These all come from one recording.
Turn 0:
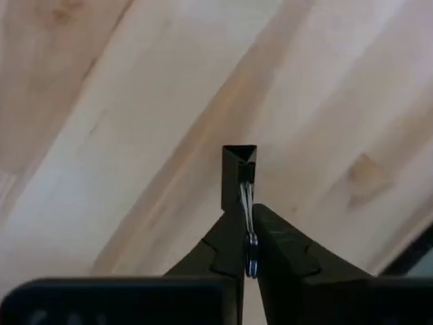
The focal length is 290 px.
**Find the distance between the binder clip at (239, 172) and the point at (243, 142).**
3.1cm

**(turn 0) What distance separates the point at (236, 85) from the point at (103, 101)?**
5.6cm

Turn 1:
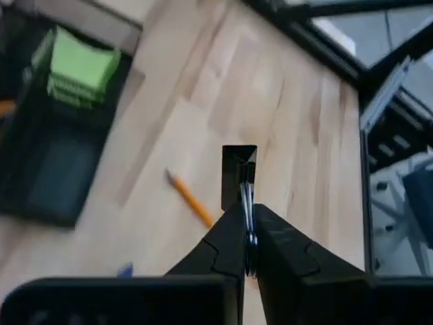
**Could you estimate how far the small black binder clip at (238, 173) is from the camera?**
11.9cm

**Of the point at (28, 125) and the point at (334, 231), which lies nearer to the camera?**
the point at (28, 125)

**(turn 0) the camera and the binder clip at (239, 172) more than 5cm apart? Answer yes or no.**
yes

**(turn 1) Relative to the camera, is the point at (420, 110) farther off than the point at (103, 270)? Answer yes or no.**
yes

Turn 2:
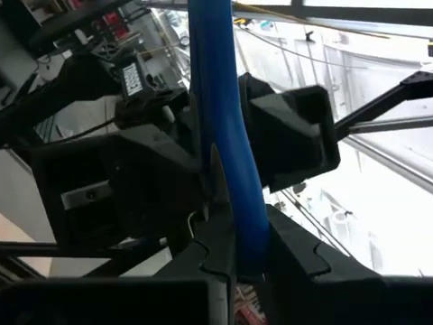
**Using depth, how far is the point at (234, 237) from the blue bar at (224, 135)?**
2.9cm

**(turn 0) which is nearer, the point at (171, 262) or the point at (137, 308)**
the point at (137, 308)

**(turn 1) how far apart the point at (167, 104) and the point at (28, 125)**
15.1cm

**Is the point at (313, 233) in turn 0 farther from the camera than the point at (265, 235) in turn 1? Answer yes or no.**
yes

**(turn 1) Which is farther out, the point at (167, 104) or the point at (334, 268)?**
the point at (167, 104)

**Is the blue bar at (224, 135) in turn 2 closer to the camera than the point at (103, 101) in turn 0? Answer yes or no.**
yes

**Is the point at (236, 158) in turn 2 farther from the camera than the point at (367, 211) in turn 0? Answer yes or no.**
no

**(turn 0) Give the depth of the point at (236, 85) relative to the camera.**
13.0cm

